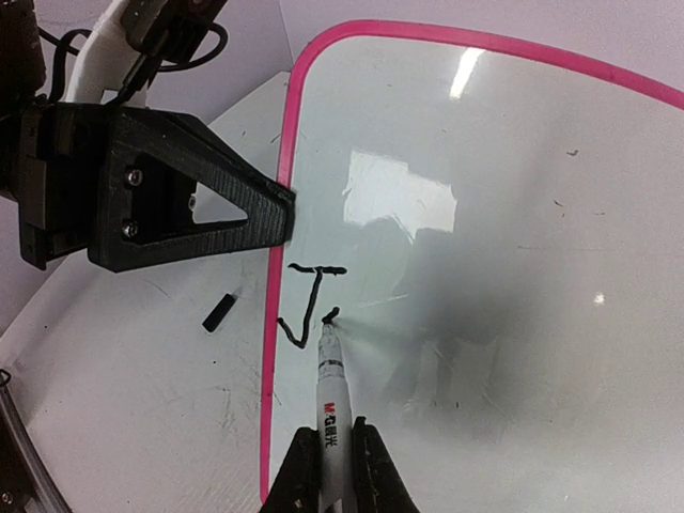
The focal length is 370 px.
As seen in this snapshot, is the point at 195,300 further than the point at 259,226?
Yes

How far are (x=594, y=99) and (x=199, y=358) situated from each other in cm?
35.5

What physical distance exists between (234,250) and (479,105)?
10.0cm

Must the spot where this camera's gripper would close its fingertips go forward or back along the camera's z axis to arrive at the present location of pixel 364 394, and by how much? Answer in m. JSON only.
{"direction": "forward", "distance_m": 0.056}

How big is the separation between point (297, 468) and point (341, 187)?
8.9 cm

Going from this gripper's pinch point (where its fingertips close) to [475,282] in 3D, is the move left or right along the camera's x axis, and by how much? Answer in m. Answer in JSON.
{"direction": "right", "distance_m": 0.046}

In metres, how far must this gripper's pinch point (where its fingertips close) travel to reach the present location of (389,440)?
0.072

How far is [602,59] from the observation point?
0.350 m

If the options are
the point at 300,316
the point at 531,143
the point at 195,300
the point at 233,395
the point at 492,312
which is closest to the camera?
the point at 531,143

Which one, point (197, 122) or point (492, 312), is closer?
point (492, 312)

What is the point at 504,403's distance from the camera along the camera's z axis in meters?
0.130

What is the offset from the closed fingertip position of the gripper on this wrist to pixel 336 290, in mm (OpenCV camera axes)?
(-2, -39, 45)

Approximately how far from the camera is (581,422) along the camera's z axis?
0.121 meters

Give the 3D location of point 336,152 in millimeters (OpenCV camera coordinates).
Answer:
(1, -36, 122)

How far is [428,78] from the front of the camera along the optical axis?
0.340ft

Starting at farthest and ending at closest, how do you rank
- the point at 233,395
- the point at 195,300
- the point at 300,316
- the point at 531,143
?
the point at 195,300, the point at 233,395, the point at 300,316, the point at 531,143

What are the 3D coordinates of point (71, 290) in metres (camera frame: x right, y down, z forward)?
(-0.360, 0.043, 0.415)

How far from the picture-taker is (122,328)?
36.5 centimetres

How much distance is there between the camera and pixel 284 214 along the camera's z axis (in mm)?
131

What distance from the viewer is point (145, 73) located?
0.448 feet

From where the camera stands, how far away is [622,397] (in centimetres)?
11.2

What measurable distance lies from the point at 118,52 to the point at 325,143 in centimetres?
10.2

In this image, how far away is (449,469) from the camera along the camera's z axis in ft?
0.490

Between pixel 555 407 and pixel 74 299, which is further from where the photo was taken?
pixel 74 299

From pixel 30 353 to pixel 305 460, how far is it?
1.624 ft

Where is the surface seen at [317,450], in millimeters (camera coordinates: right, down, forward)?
(-4, 47, 81)

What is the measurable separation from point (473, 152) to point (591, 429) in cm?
12.7
